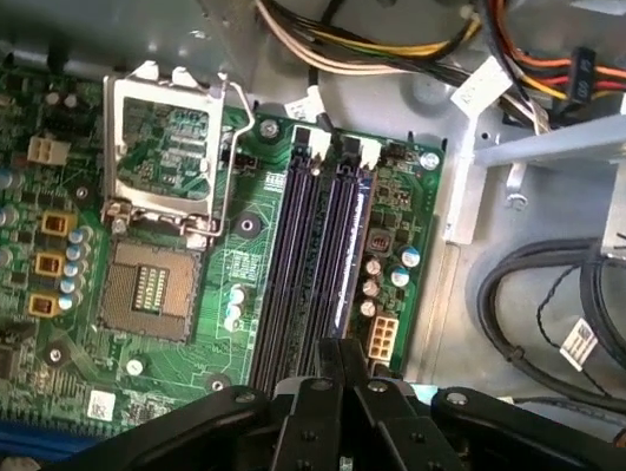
What is the depth value of the point at <350, 214>? 20.3 cm
What is the depth value of the point at <162, 277>? 20.8 cm
What is the depth value of the point at <559, 139>? 14.0 cm
What is the depth value of the point at <570, 358>? 22.0 cm
What is the depth value of the point at <77, 380>? 21.2 cm
